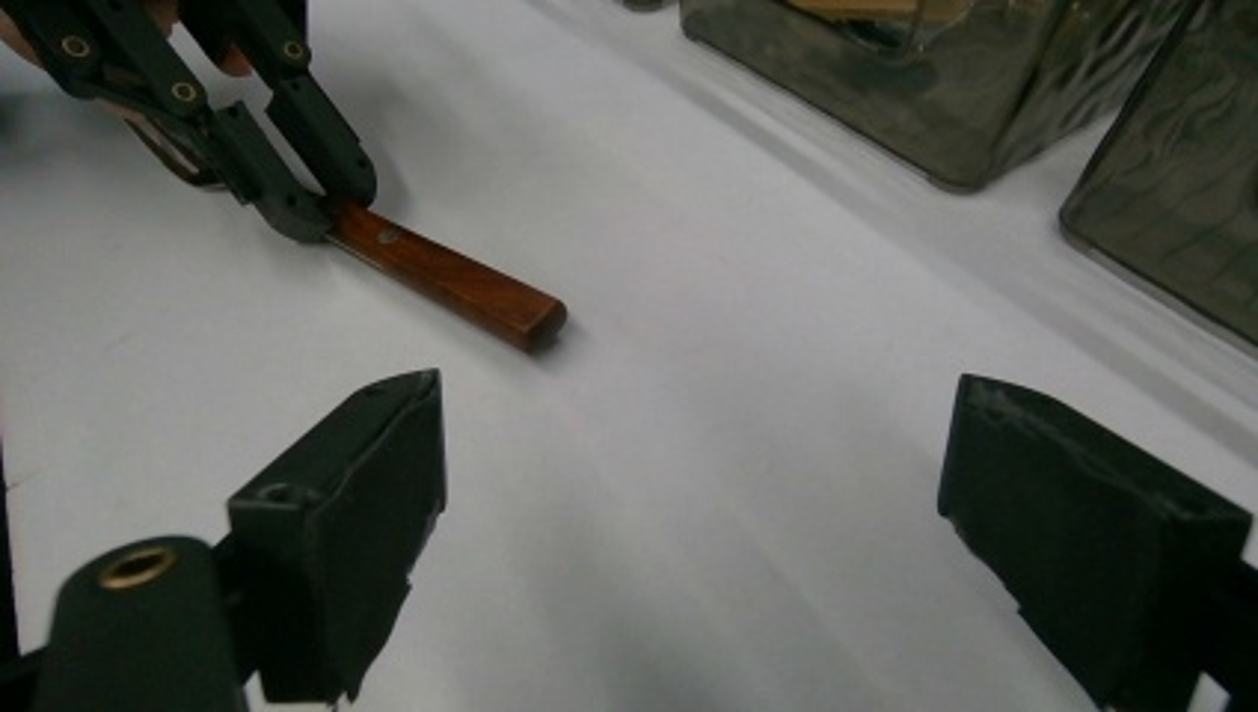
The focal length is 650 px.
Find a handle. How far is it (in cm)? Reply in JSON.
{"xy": [511, 310], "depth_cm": 16.7}
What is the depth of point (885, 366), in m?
0.161
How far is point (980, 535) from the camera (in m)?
0.087
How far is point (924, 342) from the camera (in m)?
0.164
